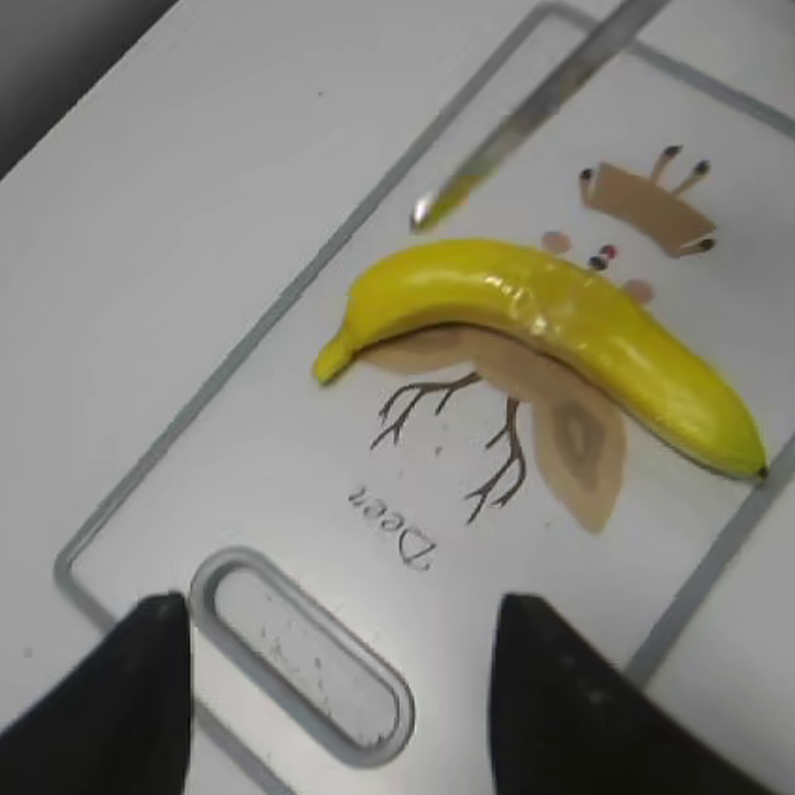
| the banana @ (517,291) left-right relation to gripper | right |
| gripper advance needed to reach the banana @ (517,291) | 0.270 metres |
